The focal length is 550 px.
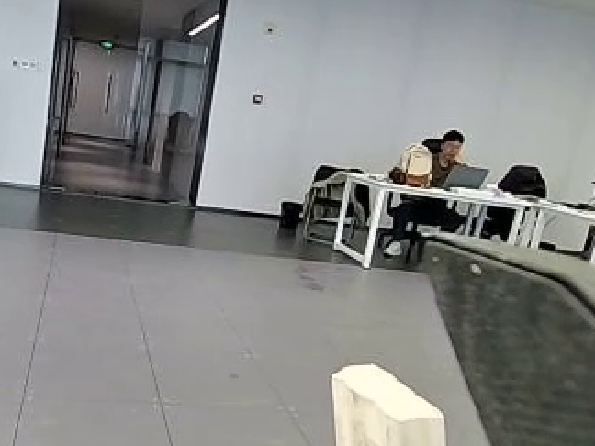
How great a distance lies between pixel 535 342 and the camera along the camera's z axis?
74 mm

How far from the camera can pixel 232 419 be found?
2007 millimetres

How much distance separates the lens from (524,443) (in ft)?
0.256

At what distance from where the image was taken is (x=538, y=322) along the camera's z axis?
0.074m

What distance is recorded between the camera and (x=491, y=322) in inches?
3.28

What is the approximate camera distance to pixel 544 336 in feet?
0.239

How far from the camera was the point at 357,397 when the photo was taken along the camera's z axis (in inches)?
7.87
